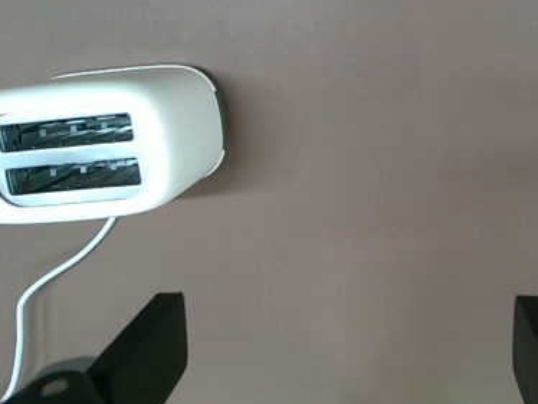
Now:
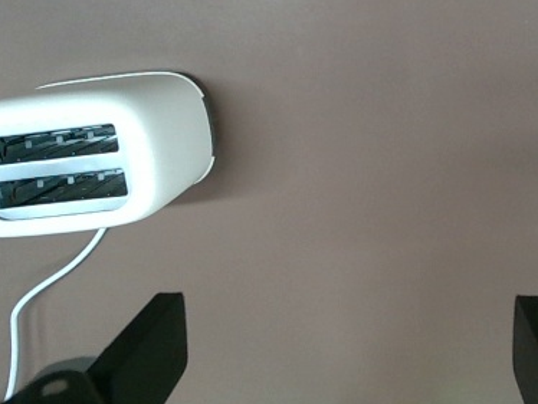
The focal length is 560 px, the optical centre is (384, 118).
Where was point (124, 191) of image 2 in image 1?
[137, 181]
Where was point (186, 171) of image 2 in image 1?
[197, 163]
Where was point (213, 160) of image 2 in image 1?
[224, 153]
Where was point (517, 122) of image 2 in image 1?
[525, 123]
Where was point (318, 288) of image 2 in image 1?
[324, 284]
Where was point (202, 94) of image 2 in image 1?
[214, 87]
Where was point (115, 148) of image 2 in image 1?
[130, 138]
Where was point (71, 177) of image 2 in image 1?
[83, 167]
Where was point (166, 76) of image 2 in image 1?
[179, 70]
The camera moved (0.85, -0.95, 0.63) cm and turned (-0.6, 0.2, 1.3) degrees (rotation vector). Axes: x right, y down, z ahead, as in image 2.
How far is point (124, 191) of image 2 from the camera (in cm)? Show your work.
In image 1: (137, 181)
Lens distortion: small
With the camera's turn undone = (137, 181) rotated by (0.6, -0.2, -1.3) degrees = (136, 181)
Disparity in x = 136 - 124 = 12 px
Pixels from centre = 136 - 384 = -248 px
Depth = (focal length * move right - pixels from centre * move ahead) / disparity = (560 * 0.85 - (-248) * 0.63) / 12 = (476 - (-156.24)) / 12 = 632.24 / 12 = 52.7 cm
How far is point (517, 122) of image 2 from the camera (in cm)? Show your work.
In image 1: (525, 123)
Lens distortion: small
With the camera's turn undone = (525, 123) rotated by (0.6, -0.2, -1.3) degrees = (523, 114)
Disparity in y = 114 - 122 = -8 px, too small to triangulate
Estimated depth ≈ 64.3 cm
